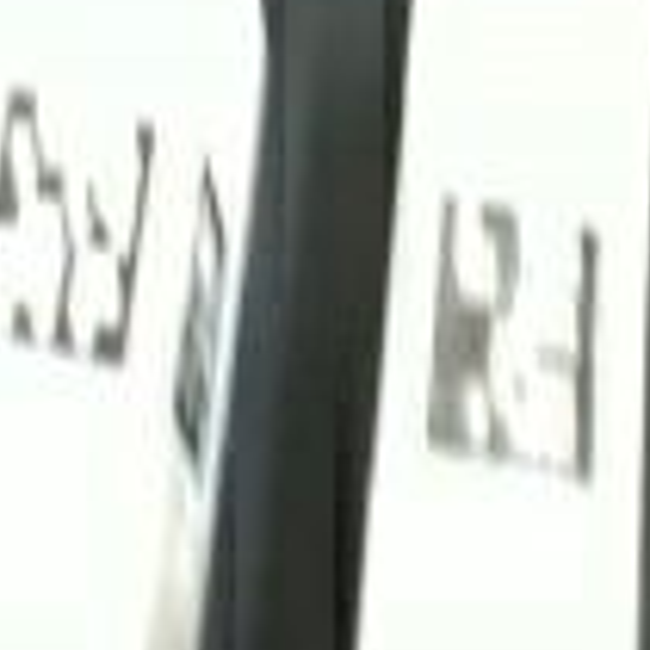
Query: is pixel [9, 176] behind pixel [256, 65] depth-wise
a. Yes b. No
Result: b.
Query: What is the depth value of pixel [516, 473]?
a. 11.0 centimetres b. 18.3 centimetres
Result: a.
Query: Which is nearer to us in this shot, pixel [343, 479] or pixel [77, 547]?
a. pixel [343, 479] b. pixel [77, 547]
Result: b.
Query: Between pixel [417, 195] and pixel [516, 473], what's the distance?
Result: 2.2 centimetres
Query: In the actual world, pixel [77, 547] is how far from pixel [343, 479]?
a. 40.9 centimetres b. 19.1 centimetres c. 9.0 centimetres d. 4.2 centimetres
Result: d.
